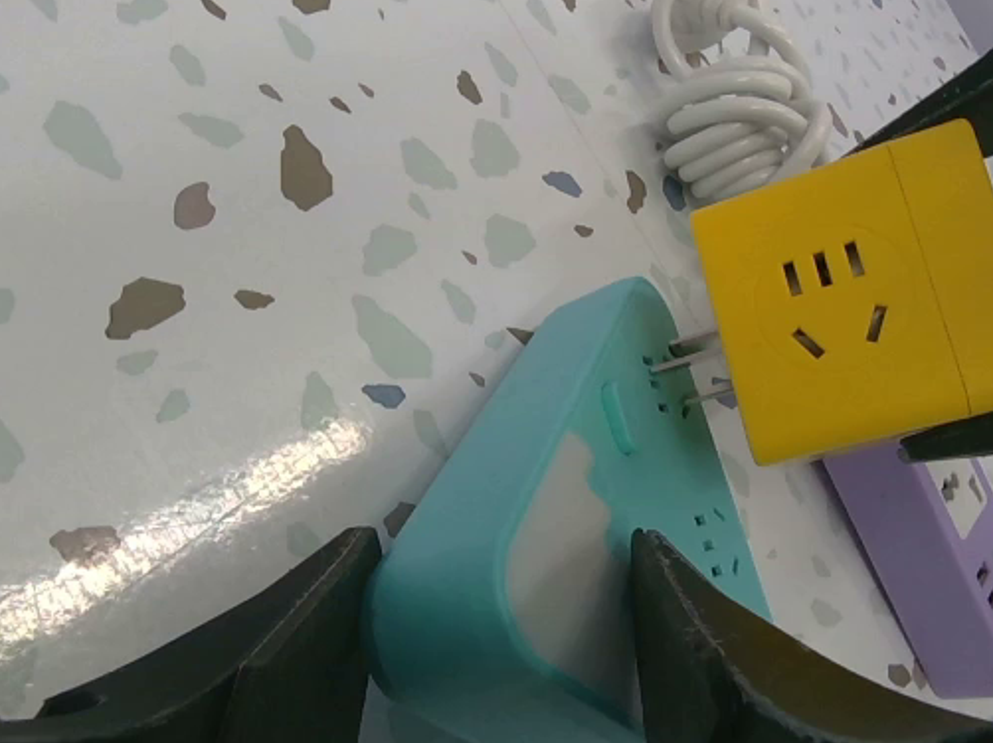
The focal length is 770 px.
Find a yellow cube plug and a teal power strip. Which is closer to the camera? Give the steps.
Yellow cube plug: pixel (877, 321), depth ≈ 15.4 cm
Teal power strip: pixel (499, 629), depth ≈ 11.4 cm
Compare the depths: 11.4 < 15.4
Closer: teal power strip
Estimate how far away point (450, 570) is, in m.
0.119
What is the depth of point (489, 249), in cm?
22.8
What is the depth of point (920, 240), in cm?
15.2
